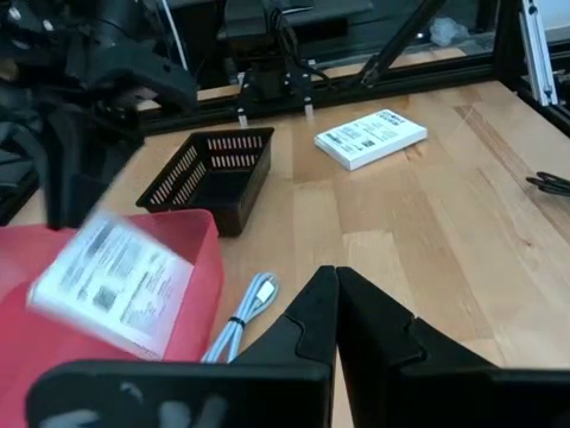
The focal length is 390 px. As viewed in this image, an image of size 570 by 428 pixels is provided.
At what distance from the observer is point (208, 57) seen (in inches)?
35.43

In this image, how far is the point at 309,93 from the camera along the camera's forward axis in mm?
607

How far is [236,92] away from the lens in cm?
72.3

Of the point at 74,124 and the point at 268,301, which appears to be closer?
the point at 74,124

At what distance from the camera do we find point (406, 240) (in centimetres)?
35.8

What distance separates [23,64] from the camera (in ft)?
0.771

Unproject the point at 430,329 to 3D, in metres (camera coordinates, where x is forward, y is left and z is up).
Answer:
(0.068, -0.026, -0.021)

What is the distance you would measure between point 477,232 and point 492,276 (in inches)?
2.12

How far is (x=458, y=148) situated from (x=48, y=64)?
427 millimetres

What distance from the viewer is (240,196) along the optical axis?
0.377 m

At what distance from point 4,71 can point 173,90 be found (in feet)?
0.324

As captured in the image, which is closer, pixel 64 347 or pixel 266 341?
pixel 266 341

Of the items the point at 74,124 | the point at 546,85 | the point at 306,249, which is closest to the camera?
the point at 74,124

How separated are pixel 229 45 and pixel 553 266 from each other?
1.568 ft

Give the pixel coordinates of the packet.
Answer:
(114, 285)

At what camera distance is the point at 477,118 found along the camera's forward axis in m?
0.516

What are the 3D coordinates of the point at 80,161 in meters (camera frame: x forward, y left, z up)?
(0.261, 0.139, 0.036)

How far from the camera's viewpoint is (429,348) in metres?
0.061
